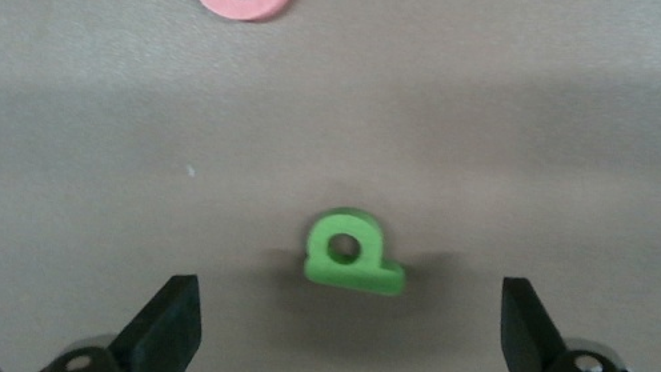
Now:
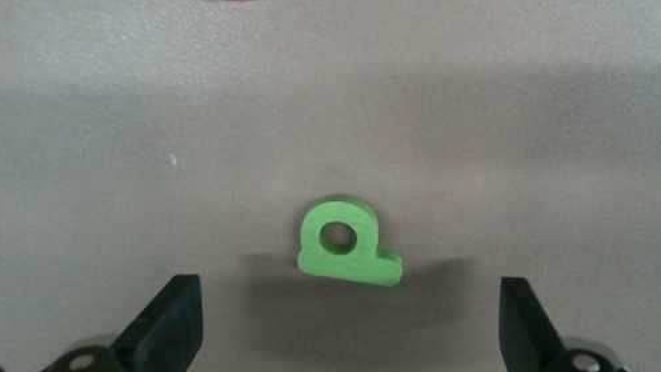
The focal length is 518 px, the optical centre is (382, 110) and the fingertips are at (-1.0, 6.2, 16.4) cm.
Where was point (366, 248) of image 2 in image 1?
[370, 259]
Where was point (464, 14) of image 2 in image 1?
[467, 39]
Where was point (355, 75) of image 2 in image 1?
[363, 95]
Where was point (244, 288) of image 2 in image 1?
[253, 291]
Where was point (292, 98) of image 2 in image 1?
[303, 115]
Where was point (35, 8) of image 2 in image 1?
[65, 26]
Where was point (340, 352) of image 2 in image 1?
[346, 343]
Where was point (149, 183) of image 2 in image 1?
[167, 192]
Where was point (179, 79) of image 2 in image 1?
[197, 95]
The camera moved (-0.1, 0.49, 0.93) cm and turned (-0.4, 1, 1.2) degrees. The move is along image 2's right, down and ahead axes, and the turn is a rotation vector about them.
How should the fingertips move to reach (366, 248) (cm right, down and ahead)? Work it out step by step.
Match in image 1: (370, 259)
Lens distortion: small
Without the rotation = (370, 259) rotated by (0.4, -1, -1.2) degrees = (364, 255)
Disparity in y = 255 - 248 = 7 px, too small to triangulate
Estimated depth ≈ 15.9 cm
Right of the camera = (x - centre x) * depth / focal length = (366 - 382) * 15.9 / 518 = -0.5 cm
Down from the camera = (y - centre y) * depth / focal length = (248 - 110) * 15.9 / 518 = 4.2 cm
From the fingertips = (right, down, depth) - fingertips = (-0.5, 4.2, 15.9) - (-1.0, 6.2, 16.4) = (0.5, -2.0, -0.5) cm
If I closed now, would that point be between the fingertips? no
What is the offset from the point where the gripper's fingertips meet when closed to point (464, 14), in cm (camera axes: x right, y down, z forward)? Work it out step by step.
Match in image 1: (467, 39)
Lens distortion: small
Without the rotation = (467, 39) rotated by (0.4, -1, -1.2) degrees = (456, 34)
Disparity in y = 34 - 14 = 20 px
Pixels from centre = 34 - 110 = -76 px
Depth = (focal length * move down - pixels from centre * move ahead) / disparity = (518 * 0.49 - (-76) * 0.93) / 20 = (253.82 - (-70.68)) / 20 = 324.5 / 20 = 16.2 cm
Right of the camera = (x - centre x) * depth / focal length = (464 - 382) * 16.2 / 518 = 2.6 cm
Down from the camera = (y - centre y) * depth / focal length = (14 - 110) * 16.2 / 518 = -3.0 cm
From the fingertips = (right, down, depth) - fingertips = (2.6, -3.0, 16.2) - (-1.0, 6.2, 16.4) = (3.6, -9.2, -0.2) cm
If I closed now, would that point be between the fingertips? no
